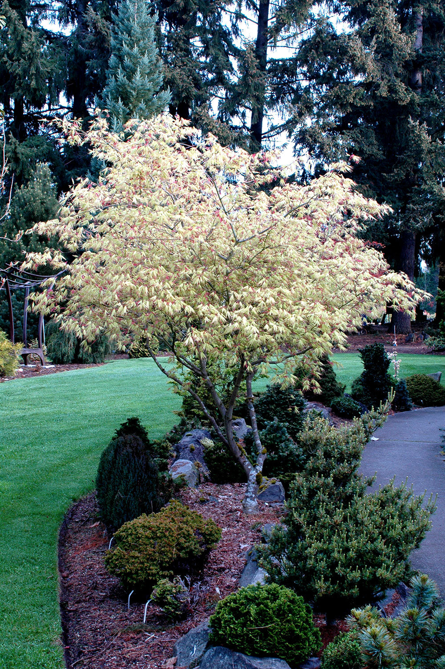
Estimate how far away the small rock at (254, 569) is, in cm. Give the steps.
Opposite edges: (252, 547), (243, 587)
Real size ≈ 30.1 cm
Size in the image = √((252 − 243)² + (587 − 547)²) = 41 px
Focal length ≈ 500 px
Distance from the camera = focal length × real size / size in the image = 500 × 30.1 / 41 = 367.1 cm
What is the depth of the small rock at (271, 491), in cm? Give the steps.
Opposite edges: (257, 495), (285, 494)
Real size ≈ 30.5 cm
Size in the image = √((285 − 257)² + (495 − 494)²) = 28 px
Distance from the camera = focal length × real size / size in the image = 500 × 30.5 / 28 = 544.6 cm
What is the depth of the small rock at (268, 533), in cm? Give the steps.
Opposite edges: (271, 523), (263, 542)
Real size ≈ 15.3 cm
Size in the image = √((271 − 263)² + (542 − 523)²) = 21 px
Distance from the camera = focal length × real size / size in the image = 500 × 15.3 / 21 = 364.3 cm
